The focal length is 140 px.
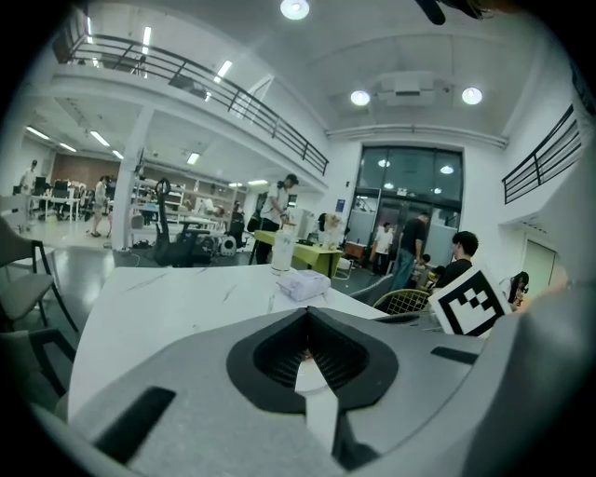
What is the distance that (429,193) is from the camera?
3368mm

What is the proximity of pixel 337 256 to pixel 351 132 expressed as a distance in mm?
4876

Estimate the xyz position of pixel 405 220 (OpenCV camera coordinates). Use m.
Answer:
(3.227, -0.568, 3.819)

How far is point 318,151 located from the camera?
4572mm

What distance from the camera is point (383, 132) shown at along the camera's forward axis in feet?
12.313

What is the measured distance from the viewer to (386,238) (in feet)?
13.327

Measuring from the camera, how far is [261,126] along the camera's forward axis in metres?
2.893

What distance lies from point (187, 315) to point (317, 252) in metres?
1.264

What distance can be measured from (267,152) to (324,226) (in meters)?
2.952

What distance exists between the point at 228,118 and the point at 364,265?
17.430 ft

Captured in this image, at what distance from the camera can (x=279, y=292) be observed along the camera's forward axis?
0.437 metres

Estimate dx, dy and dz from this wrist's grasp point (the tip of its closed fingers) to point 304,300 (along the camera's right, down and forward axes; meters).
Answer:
(-0.002, 0.142, 0.312)

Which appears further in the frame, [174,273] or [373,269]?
[373,269]

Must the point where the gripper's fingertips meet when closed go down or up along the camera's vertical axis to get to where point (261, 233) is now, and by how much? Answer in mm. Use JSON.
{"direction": "up", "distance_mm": 127}

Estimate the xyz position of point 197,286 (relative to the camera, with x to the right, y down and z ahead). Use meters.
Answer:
(-0.289, 0.134, 0.329)

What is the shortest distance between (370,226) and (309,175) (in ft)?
8.618

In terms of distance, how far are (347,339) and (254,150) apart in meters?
3.550

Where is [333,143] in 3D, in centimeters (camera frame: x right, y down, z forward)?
(129.0, -389.6, 503.9)

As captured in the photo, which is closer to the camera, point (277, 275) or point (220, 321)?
point (220, 321)

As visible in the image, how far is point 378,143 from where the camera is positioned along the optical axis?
4139 millimetres

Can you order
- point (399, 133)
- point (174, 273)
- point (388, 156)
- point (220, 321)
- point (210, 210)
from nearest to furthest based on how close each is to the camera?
1. point (220, 321)
2. point (174, 273)
3. point (210, 210)
4. point (399, 133)
5. point (388, 156)

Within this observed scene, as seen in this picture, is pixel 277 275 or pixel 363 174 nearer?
pixel 277 275

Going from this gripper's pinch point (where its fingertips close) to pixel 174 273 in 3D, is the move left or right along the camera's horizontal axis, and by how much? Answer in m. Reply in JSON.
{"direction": "left", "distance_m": 0.401}

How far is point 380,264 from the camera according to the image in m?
4.142

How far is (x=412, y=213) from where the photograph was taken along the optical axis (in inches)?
145.73

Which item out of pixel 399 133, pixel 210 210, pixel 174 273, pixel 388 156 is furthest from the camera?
pixel 388 156

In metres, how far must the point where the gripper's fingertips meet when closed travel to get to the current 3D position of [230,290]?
0.348
